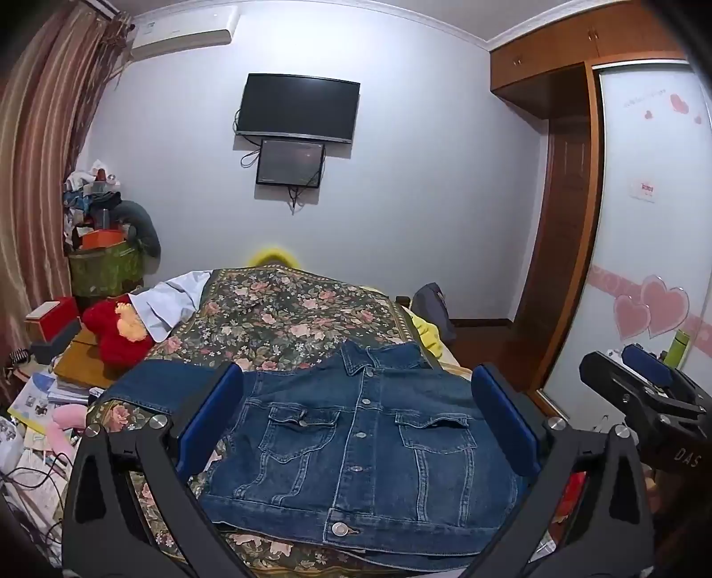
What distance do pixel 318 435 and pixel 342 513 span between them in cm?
20.6

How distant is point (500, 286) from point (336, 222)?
1563mm

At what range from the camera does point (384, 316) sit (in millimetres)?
901

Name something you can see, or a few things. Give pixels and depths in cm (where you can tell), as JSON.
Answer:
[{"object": "floral bedspread", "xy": [285, 320]}, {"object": "red plush toy", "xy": [116, 334]}, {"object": "wardrobe", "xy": [649, 222]}, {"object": "blue denim jacket", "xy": [360, 449], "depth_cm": 32.9}, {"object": "white garment", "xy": [169, 306], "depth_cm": 72.9}]

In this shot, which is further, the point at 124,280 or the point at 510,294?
the point at 510,294

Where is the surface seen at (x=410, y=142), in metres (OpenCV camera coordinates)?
(0.367, -0.988, 1.667)

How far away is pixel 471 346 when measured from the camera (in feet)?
6.392

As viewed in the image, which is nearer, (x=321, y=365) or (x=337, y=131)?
(x=321, y=365)

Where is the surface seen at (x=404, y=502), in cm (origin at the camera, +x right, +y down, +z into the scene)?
(5.2, 24.0, 22.9)

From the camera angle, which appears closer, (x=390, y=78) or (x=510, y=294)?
(x=390, y=78)

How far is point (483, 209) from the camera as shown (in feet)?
6.371

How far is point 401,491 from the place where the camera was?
242 mm

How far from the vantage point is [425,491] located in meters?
0.245

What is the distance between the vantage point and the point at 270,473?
0.304 m

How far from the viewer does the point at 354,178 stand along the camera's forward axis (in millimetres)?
1686

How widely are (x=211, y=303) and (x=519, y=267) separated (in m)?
2.441

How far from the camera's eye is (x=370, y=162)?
1669 mm

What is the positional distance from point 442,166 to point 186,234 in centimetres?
184.8
